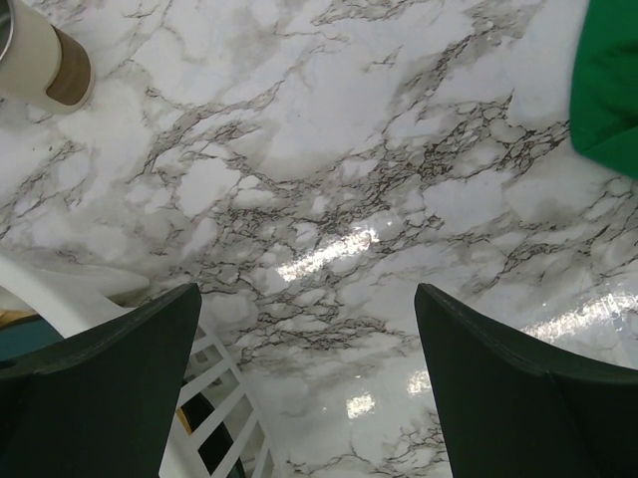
How far away from the viewer does the spot at pixel (564,267) sit?
A) 7.1 inches
B) 11.0 inches
C) 16.9 inches
D) 4.6 inches
B
Distance of the spot at pixel (155,126) from the lens?
A) 13.0 inches
B) 7.2 inches
A
Is the spot at pixel (341,272) less than 20 inches out from the lens?
A) No
B) Yes
B
What distance separates the spot at pixel (131,87) from the camera?
A) 22.0 inches
B) 13.2 inches
B
For the log: distance between the spot at pixel (131,87) and the spot at pixel (292,56)?
A) 3.1 inches
B) 5.7 inches
B
